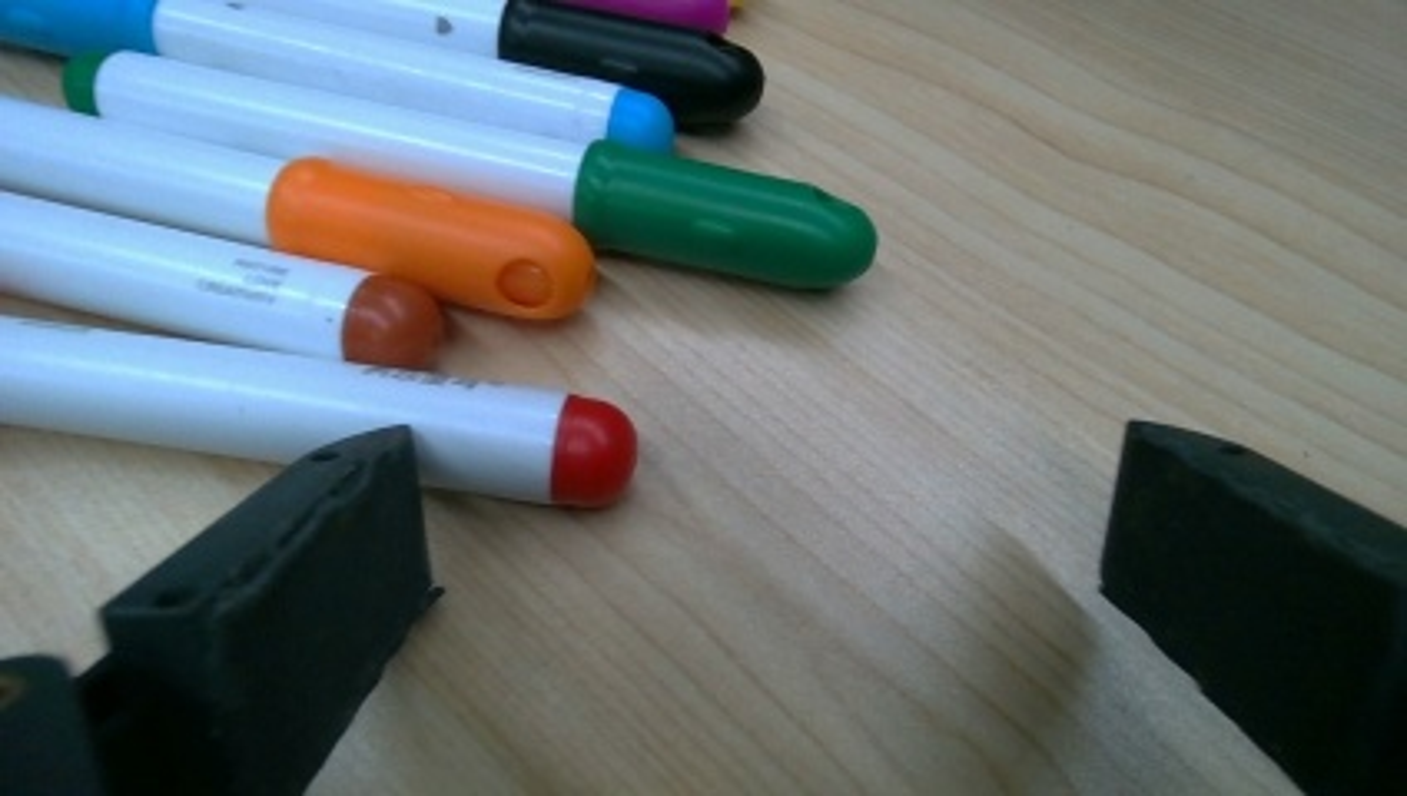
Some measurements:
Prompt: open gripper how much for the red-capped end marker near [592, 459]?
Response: About 1.1 cm.

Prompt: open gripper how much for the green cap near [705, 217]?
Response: About 1.6 cm.

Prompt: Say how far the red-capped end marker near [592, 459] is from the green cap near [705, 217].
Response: About 4.3 cm.

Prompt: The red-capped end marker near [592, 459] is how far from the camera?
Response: About 9.4 cm.

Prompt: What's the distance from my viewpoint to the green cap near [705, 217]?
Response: About 11.3 cm.

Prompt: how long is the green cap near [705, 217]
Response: About 4.8 cm.

